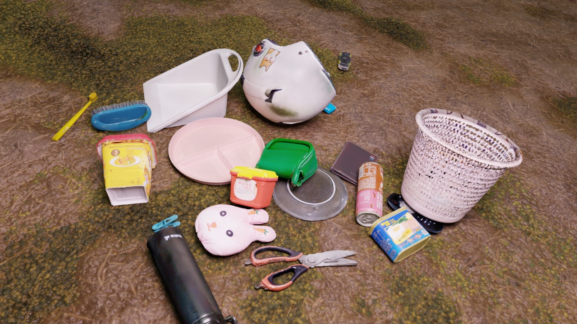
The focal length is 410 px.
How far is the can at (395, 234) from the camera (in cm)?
86.9
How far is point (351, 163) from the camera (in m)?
1.020
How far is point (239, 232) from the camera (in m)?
0.811
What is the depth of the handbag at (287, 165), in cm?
95.0
